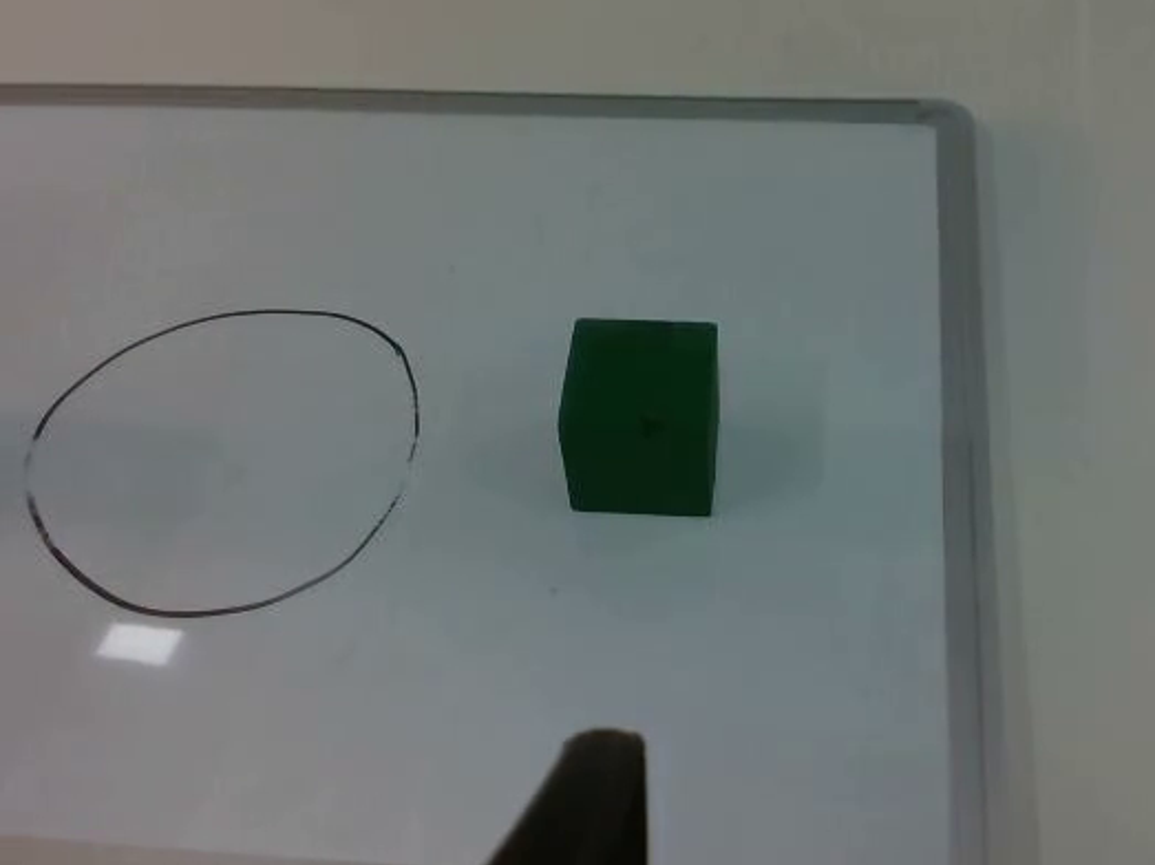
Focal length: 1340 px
Question: To slip past the circle without contact, should the gripper travel along the right or left part of the frame?
Answer: right

Question: In the image, which direction should the green cube at x=641, y=378 be nudged to increase its distance from the circle, left or right?
Answer: right

